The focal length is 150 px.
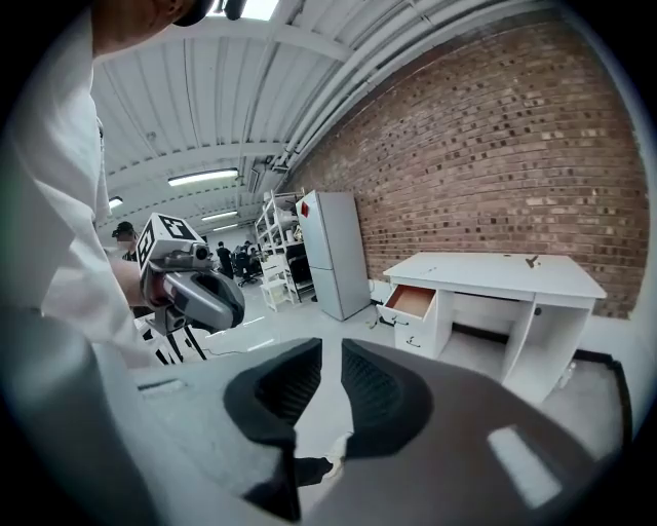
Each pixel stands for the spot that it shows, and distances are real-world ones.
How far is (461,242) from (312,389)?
1454 mm

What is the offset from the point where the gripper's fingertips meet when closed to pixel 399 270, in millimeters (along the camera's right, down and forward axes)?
(477, 2, 876)

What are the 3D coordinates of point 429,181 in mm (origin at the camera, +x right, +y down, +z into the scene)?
(854, -692, 1101)

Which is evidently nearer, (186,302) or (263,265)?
(186,302)

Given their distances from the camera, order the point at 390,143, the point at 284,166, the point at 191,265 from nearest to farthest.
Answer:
the point at 191,265
the point at 390,143
the point at 284,166

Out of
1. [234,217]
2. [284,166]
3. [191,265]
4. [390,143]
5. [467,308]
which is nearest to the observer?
[191,265]

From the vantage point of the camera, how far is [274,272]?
2.40 metres

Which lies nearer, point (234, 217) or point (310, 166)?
point (310, 166)

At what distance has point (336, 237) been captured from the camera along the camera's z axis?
5.571 feet

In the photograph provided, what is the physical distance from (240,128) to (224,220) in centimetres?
359.7

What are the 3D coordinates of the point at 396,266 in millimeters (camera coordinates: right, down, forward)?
(493, 30, 1082)

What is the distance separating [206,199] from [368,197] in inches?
178.30

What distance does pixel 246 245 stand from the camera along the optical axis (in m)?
4.66

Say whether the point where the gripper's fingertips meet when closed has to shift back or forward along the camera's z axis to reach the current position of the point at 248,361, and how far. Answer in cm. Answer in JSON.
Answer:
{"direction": "back", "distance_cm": 3.9}

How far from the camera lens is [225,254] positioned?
4408mm

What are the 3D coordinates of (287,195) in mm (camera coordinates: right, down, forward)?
(-733, -1184, 2579)

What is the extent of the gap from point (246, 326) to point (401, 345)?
2.10 metres

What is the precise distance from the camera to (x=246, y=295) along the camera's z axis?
356.5 centimetres

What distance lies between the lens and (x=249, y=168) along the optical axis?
9.807ft

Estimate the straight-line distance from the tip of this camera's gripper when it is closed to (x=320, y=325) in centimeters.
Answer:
190.9

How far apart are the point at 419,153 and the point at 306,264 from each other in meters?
2.30

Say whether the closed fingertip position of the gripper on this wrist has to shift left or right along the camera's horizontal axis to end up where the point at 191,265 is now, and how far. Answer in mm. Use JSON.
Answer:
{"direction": "left", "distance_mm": 186}

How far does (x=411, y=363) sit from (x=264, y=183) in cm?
407.1

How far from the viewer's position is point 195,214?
4.05m

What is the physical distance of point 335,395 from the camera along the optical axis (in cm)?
90.9

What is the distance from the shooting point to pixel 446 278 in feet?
2.30
